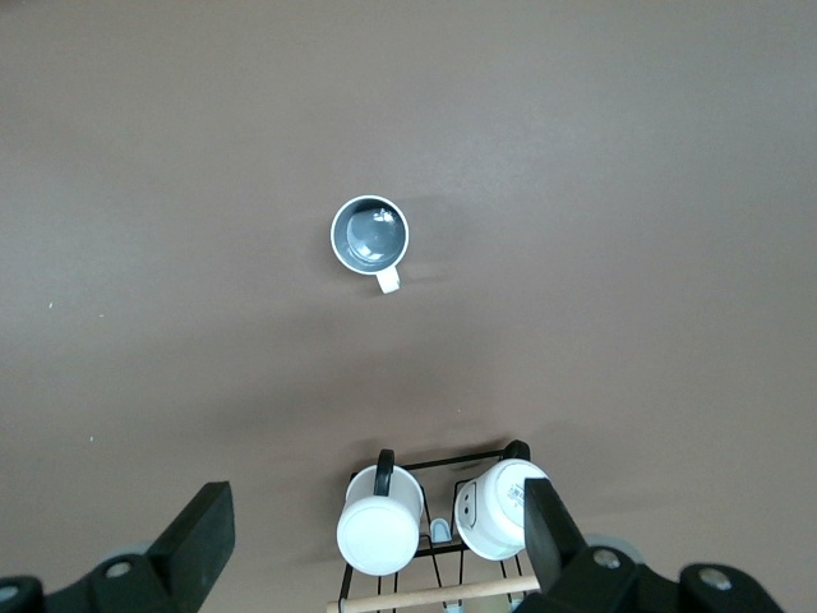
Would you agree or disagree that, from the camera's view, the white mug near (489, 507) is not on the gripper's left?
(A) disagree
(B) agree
(B)
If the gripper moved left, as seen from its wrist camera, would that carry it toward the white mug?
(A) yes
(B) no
(B)
